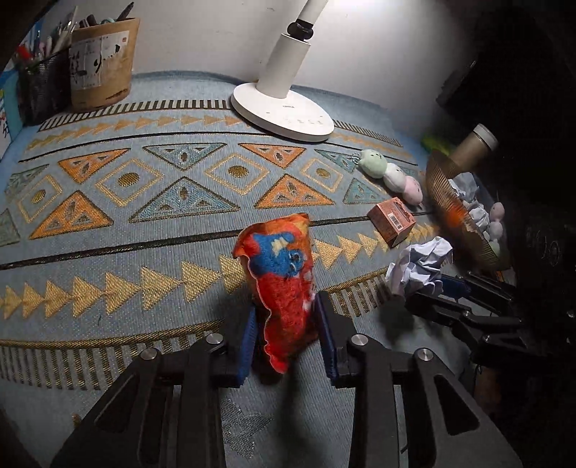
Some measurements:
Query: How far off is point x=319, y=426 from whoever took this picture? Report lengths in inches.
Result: 4 inches.
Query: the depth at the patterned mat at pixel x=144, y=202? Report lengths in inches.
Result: 6 inches.
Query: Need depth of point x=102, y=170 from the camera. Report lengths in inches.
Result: 5 inches.
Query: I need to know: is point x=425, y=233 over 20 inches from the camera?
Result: No.
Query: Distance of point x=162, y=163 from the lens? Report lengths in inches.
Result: 7 inches.
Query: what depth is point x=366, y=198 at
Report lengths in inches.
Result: 10 inches.
